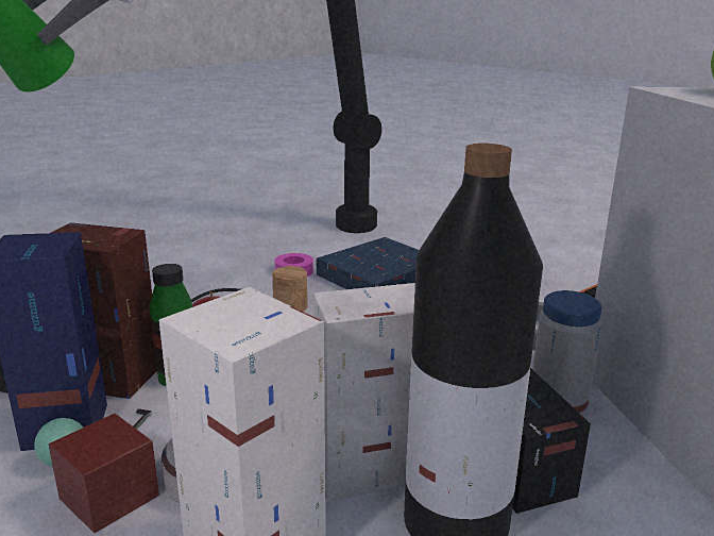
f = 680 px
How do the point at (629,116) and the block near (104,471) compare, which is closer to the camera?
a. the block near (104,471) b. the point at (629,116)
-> a.
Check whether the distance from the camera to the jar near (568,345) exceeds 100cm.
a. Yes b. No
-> b.
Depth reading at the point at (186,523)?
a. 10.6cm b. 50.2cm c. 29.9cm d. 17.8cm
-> b.
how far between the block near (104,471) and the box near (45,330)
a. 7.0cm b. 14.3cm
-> b.
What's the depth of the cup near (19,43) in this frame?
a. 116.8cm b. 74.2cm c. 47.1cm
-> b.
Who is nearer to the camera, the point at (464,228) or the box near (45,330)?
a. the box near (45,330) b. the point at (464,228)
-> b.
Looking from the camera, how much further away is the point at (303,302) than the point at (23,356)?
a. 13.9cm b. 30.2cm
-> b.
